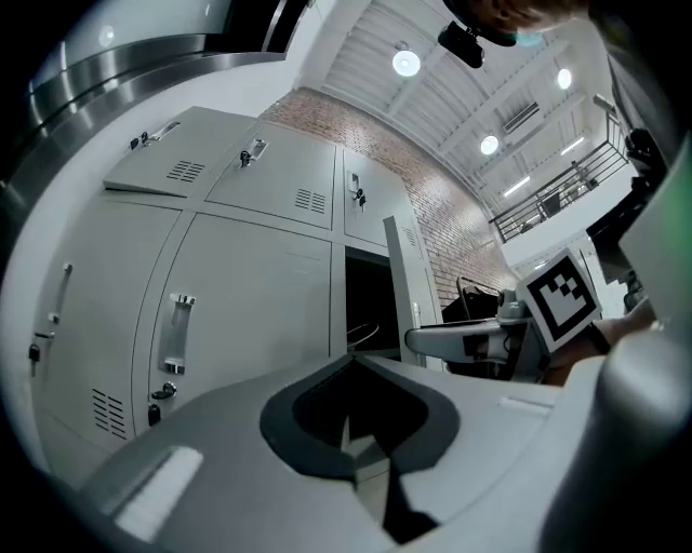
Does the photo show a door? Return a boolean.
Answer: true
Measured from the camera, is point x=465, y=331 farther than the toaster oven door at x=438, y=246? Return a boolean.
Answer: I don't see the toaster oven door anywhere in the frame.
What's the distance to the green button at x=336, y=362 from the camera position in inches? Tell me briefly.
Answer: The camera can't see the green button from here.
